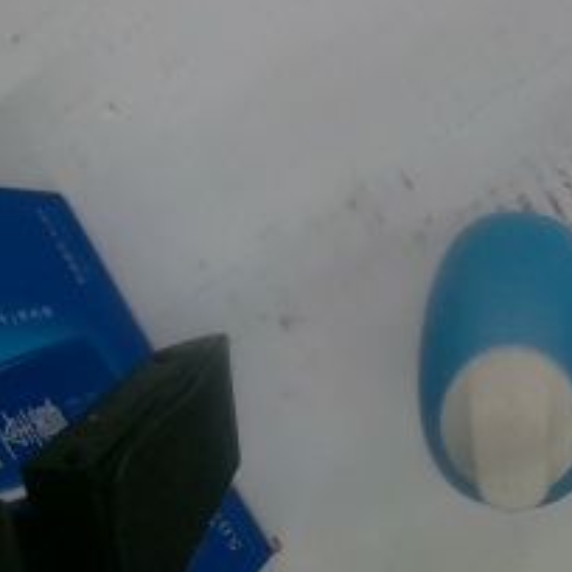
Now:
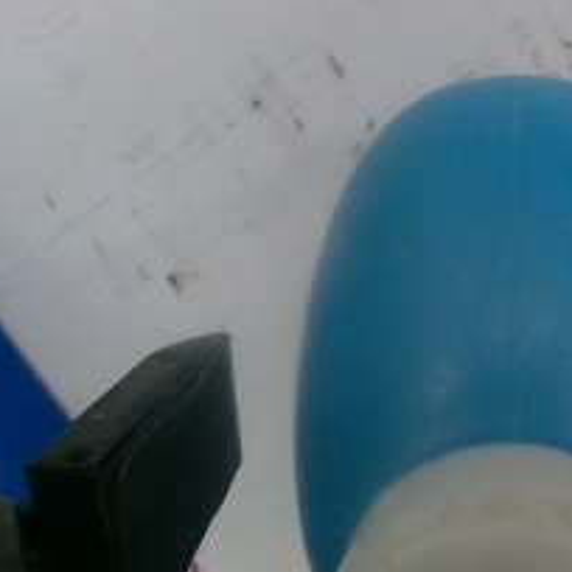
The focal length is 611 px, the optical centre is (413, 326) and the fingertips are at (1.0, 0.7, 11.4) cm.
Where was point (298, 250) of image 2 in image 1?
[374, 304]
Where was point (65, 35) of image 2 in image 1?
[227, 156]
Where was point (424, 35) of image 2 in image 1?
[467, 163]
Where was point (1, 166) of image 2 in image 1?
[171, 239]
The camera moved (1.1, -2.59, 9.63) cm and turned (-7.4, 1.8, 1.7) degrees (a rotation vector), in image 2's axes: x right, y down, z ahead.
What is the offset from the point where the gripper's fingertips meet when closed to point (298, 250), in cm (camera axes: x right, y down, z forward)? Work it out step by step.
Same point in image 1: (374, 304)
Lens distortion: small
With the camera's turn undone = (374, 304) rotated by (7.4, -1.8, -1.7) degrees = (352, 225)
Parallax in x = 352 - 298 = 54 px
Pixels from centre = 352 - 413 = -61 px
Depth = (focal length · move right - pixels from centre · move ahead) / parallax = (611 · 1.1 - (-61) · 9.63) / 54 = (672.1 - (-587.43)) / 54 = 1259.53 / 54 = 23.3 cm
Right of the camera = (x - centre x) · depth / focal length = (298 - 413) · 23.3 / 611 = -4.4 cm
Down from the camera = (y - centre y) · depth / focal length = (250 - 326) · 23.3 / 611 = -2.9 cm
Offset = (right, down, depth) - fingertips = (-4.4, -2.9, 23.3) - (1.0, 0.7, 11.4) = (-5.4, -3.6, 11.9) cm
Between the fingers? no
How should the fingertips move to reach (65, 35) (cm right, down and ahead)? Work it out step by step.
Same point in image 1: (227, 156)
Lens distortion: small
With the camera's turn undone = (227, 156) rotated by (7.4, -1.8, -1.7) degrees = (190, 71)
Parallax in x = 190 - 65 = 125 px
Pixels from centre = 190 - 413 = -223 px
Depth = (focal length · move right - pixels from centre · move ahead) / parallax = (611 · 1.1 - (-223) · 9.63) / 125 = (672.1 - (-2147.49)) / 125 = 2819.59 / 125 = 22.6 cm
Right of the camera ≈ -13.0 cm
Down from the camera ≈ -10.9 cm
Offset = (right, down, depth) - fingertips = (-13.0, -10.9, 22.6) - (1.0, 0.7, 11.4) = (-14.0, -11.6, 11.2) cm
Between the fingers? no
